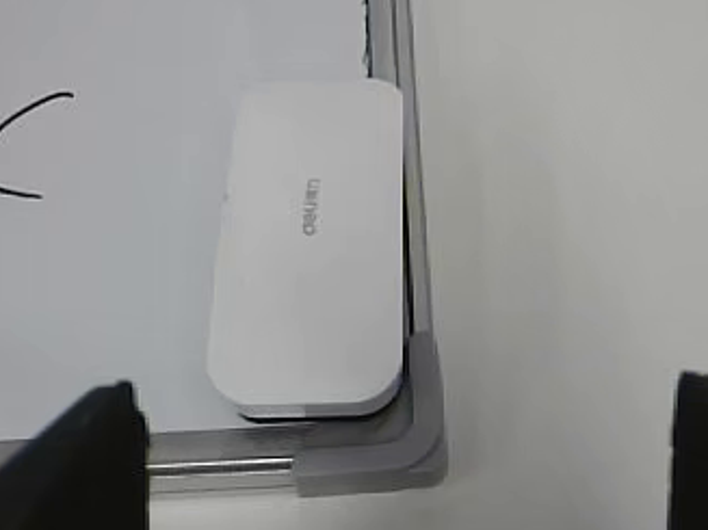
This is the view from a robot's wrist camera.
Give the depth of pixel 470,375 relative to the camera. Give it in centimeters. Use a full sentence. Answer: The z-distance from the camera to pixel 470,375 is 35.8cm.
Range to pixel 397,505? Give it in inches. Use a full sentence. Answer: Relative to the camera, pixel 397,505 sits at a depth of 13.2in.
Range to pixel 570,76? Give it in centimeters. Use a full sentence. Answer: Seen from the camera, pixel 570,76 lies at a depth of 43.3cm.
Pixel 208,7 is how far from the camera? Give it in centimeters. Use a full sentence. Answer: The z-distance from the camera to pixel 208,7 is 45.7cm.
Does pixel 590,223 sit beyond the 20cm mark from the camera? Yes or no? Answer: Yes
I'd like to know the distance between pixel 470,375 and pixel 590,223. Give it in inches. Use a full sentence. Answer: The direct distance between pixel 470,375 and pixel 590,223 works out to 3.1in.
